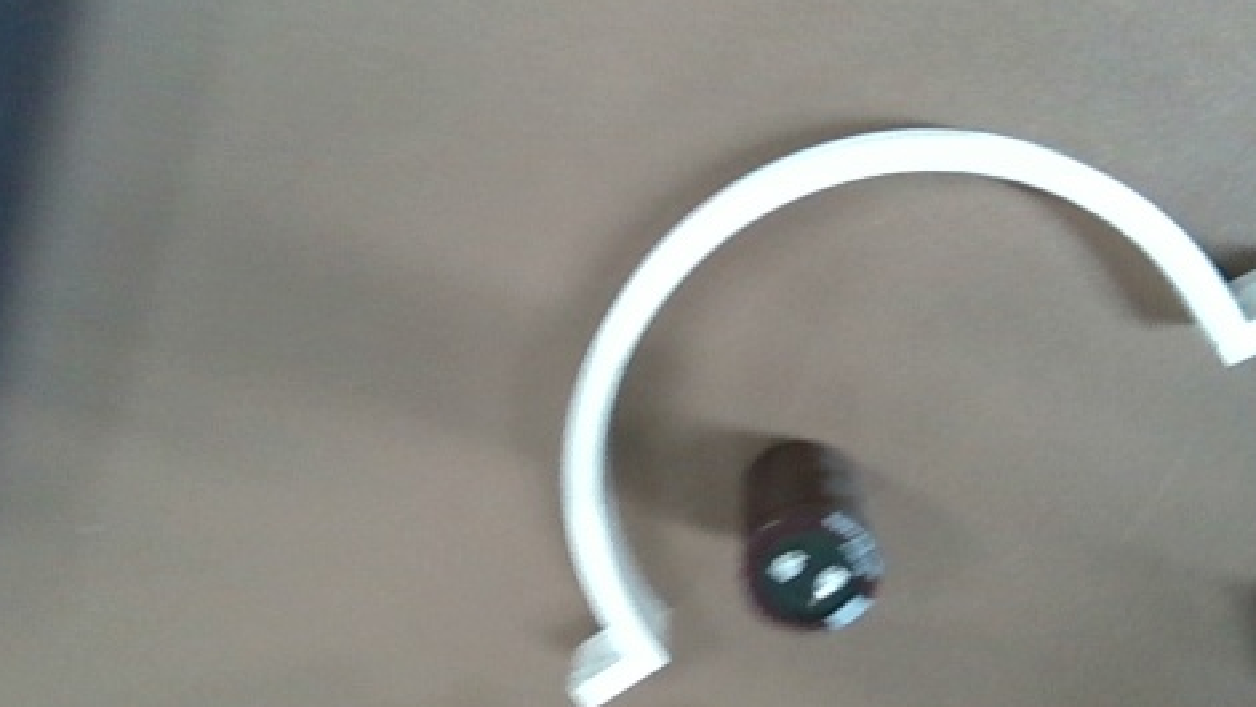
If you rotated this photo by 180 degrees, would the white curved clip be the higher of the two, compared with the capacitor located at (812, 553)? No.
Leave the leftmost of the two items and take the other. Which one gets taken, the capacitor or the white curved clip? The white curved clip.
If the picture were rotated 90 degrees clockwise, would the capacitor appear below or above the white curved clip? Above.
